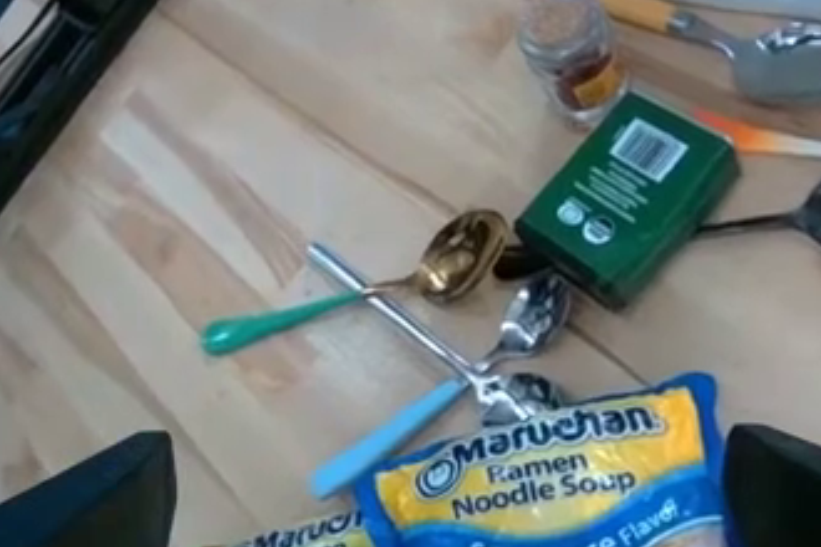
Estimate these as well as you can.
<question>Lining up with the noodle packs at (568, 545) — what's the left/right and up/down move for the gripper? (in millimeters)</question>
<answer>52 mm to the right, 117 mm down</answer>
<question>How much farther forward along the tool axis is the noodle packs at (568, 545) than the fingertips? (in millimeters)</question>
<answer>150 mm</answer>
